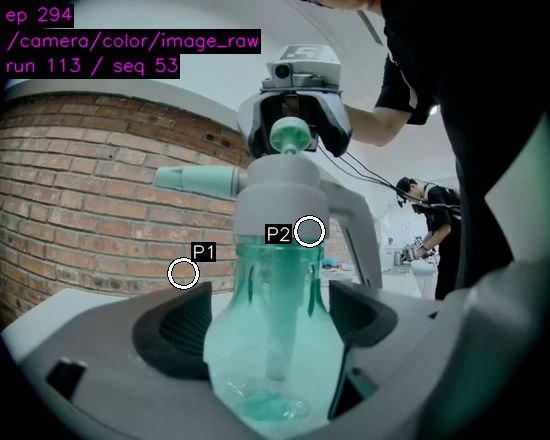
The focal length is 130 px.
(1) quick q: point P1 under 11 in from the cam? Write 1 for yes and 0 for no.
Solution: 0
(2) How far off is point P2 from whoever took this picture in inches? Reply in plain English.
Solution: Looks like 1.9 in.
